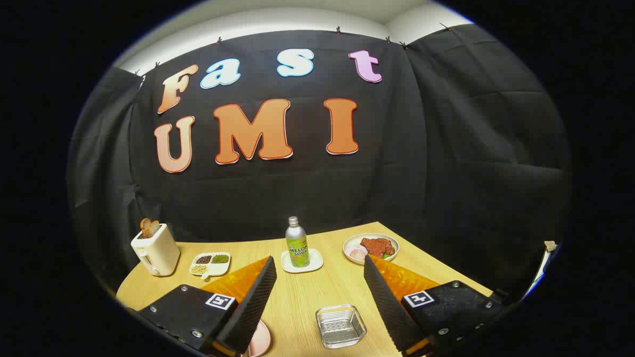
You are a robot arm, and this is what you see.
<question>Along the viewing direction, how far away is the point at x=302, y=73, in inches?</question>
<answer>27.8</answer>
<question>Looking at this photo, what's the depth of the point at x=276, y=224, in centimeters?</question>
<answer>79.7</answer>
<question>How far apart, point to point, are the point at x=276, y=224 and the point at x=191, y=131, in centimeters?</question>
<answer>68.1</answer>
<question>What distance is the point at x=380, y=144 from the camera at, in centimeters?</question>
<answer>81.6</answer>
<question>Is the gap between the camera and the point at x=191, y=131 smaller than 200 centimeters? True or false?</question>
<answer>true</answer>
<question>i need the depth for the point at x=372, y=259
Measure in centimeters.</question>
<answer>12.4</answer>
